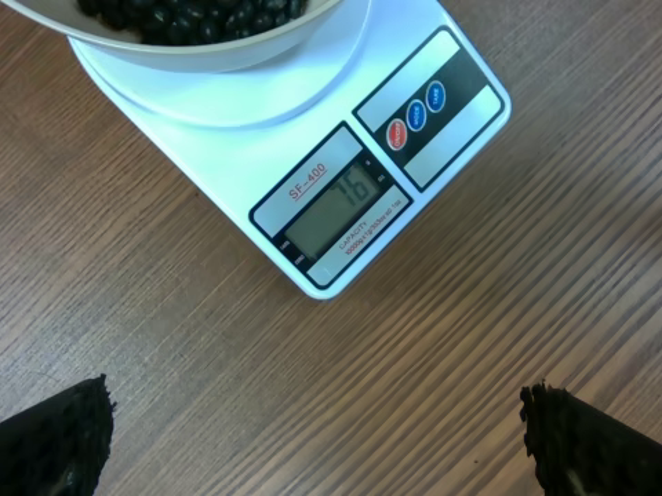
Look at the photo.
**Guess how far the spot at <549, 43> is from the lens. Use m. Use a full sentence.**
From the viewpoint of this photo, the spot at <549, 43> is 0.26 meters away.

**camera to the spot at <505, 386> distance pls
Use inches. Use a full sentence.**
Measured from the camera, the spot at <505, 386> is 10 inches away.

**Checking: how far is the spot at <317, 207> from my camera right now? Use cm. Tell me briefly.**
The depth of the spot at <317, 207> is 22 centimeters.

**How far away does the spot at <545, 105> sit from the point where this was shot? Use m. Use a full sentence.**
The spot at <545, 105> has a depth from the camera of 0.26 meters.

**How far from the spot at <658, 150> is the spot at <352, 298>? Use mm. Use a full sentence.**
Measured in 3D, the distance from the spot at <352, 298> to the spot at <658, 150> is 210 millimeters.

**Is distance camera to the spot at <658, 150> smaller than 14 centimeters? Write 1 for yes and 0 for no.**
0

